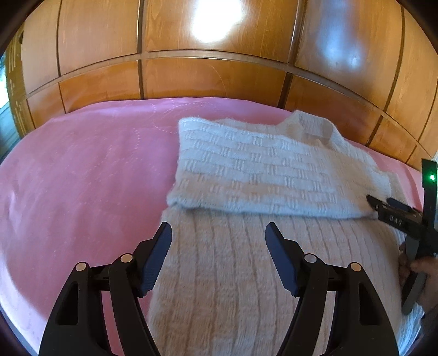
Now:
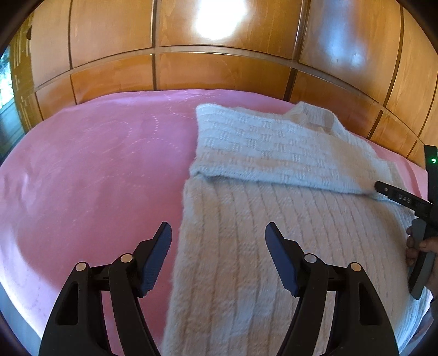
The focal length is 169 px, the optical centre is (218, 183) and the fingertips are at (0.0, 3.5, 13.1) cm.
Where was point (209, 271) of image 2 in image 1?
[184, 318]
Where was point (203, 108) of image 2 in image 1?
[186, 123]
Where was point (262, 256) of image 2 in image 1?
[241, 305]
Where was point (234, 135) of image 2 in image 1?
[218, 156]
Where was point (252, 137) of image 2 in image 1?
[239, 157]
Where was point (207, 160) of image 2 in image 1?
[186, 189]
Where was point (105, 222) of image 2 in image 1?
[83, 255]
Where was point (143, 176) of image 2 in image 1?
[119, 204]
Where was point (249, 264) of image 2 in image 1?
[227, 312]
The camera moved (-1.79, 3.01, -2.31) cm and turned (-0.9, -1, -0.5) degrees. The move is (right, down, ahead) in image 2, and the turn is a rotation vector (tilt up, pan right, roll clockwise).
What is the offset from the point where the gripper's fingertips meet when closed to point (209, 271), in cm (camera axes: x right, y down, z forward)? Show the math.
Same point in image 1: (184, 318)
Lens distortion: too large to triangulate
Depth ≈ 12.2 cm
Right of the camera ≈ -0.7 cm
Down from the camera ≈ 7.1 cm
From the fingertips = (right, down, depth) - fingertips = (-0.7, 7.1, 12.2) - (0.0, 3.5, 13.1) = (-0.7, 3.6, -0.9) cm
Between the fingers? no
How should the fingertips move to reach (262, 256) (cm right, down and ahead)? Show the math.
Same point in image 1: (241, 305)
Lens distortion: too large to triangulate
Depth ≈ 13.3 cm
Right of the camera ≈ 3.8 cm
Down from the camera ≈ 6.4 cm
From the fingertips = (right, down, depth) - fingertips = (3.8, 6.4, 13.3) - (0.0, 3.5, 13.1) = (3.8, 2.9, 0.2) cm
Between the fingers? no
